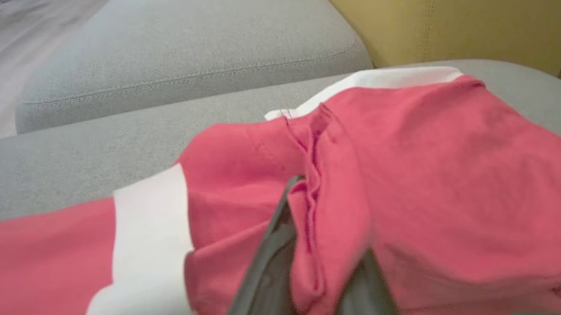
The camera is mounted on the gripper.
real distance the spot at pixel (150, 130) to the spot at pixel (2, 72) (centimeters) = 175.2
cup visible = no
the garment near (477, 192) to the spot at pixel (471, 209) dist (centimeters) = 1.3
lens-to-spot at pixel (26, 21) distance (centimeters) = 224.9
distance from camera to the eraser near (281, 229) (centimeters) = not found
